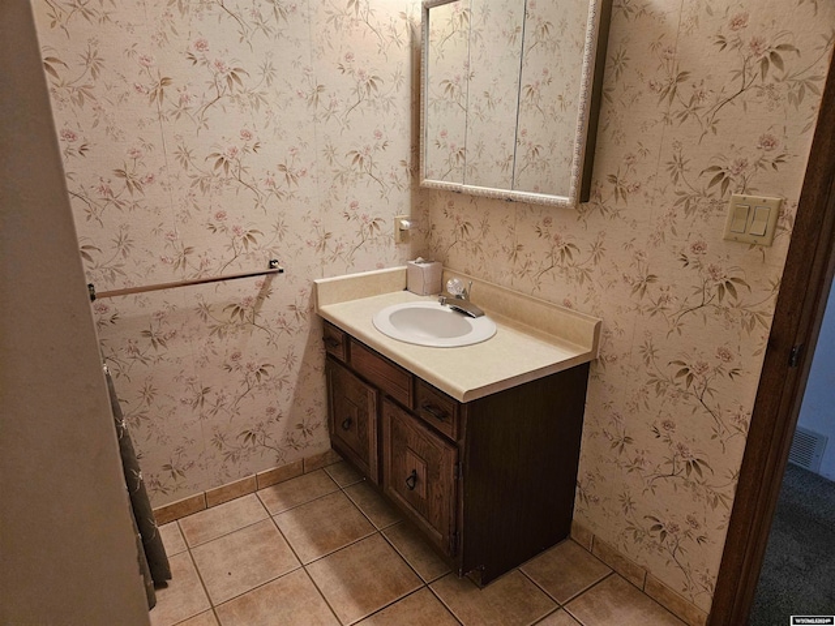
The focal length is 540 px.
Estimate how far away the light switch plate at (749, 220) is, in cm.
127.1
